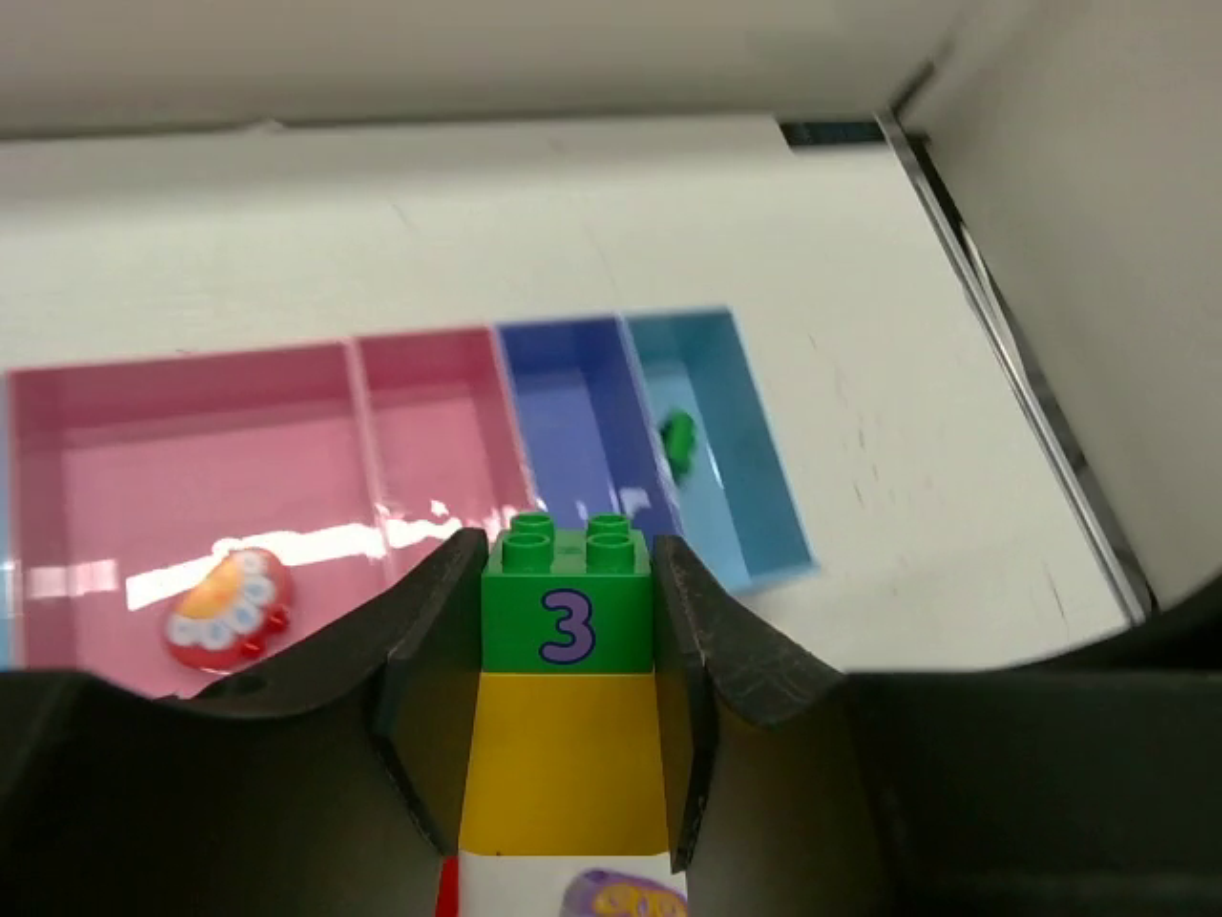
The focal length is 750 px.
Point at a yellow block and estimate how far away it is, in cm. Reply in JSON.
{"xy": [566, 755], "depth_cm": 13.3}
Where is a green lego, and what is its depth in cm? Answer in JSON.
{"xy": [566, 593], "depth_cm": 13.4}
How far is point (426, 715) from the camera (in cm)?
9.3
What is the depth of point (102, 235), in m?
0.432
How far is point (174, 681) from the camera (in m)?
0.366
